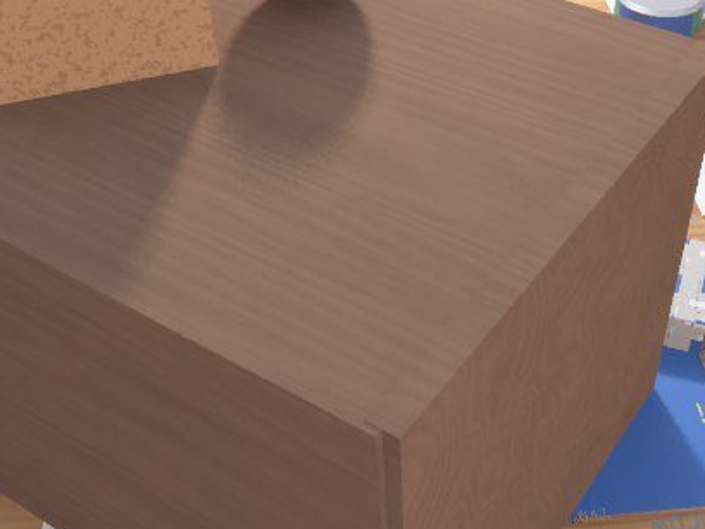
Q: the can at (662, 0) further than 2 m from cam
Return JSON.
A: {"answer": false}
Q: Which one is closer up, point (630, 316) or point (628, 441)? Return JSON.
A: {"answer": "point (630, 316)"}
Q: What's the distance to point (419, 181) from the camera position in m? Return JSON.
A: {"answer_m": 0.444}
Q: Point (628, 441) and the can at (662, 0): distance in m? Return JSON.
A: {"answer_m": 0.500}
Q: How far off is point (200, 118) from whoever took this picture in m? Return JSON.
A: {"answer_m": 0.486}
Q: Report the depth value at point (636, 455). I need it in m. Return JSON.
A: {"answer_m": 0.642}
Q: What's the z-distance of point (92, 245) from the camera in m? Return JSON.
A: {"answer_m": 0.425}
